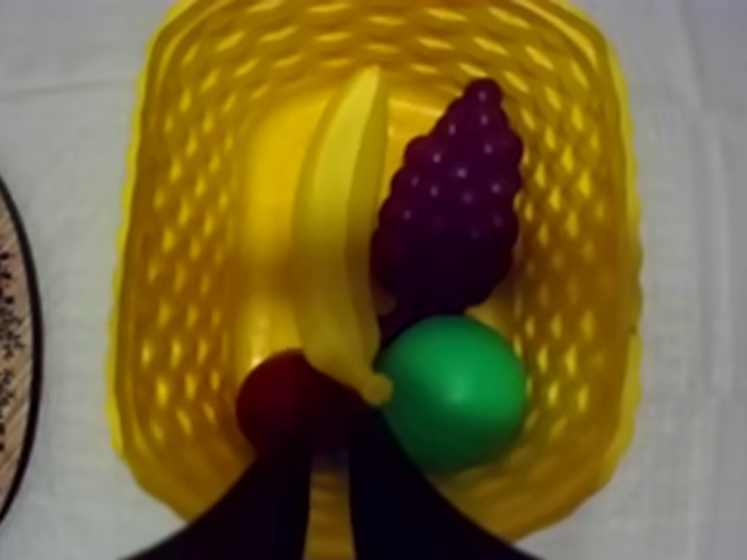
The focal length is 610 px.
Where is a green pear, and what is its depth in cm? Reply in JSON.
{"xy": [452, 389], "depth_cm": 23.6}
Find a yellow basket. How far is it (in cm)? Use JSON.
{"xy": [148, 234], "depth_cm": 21.4}
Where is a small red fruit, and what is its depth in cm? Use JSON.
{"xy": [279, 397], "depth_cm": 25.9}
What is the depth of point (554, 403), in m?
0.241
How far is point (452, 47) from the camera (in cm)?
26.5
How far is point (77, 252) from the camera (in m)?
0.306
